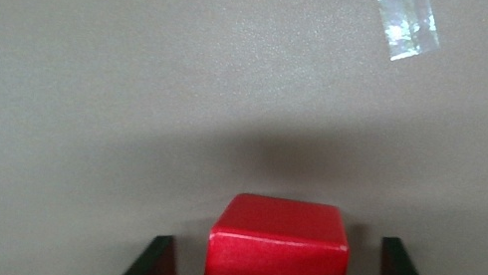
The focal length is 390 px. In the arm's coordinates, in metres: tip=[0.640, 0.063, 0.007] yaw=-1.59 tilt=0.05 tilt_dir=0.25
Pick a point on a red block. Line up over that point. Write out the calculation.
Red block: pixel (278, 252)
Going straight down, the gripper lands at: (278, 248)
Gap right in the image ≈ 0.002 m
Gap up in the image ≈ 0.011 m
Image right, in the arm's axes = (cos(yaw), sin(yaw)) = (cos(-1.59), sin(-1.59)) = (-0.019, -1.000)
Image up, in the arm's axes = (-sin(yaw), cos(yaw)) = (1.000, -0.019)
Move = gap right × image right + gap up × image up = 0.002 × (-0.019, -1.000) + 0.011 × (1.000, -0.019) = (0.011, -0.002) m
New position = tip + move = (0.640, 0.063) + (0.011, -0.002) = (0.651, 0.061) m
Length of the move = √(0.011² + (-0.002)²) = 0.011 m
Lined up to begin with (within 0.02 m)? 0.011 < 0.02, so yes
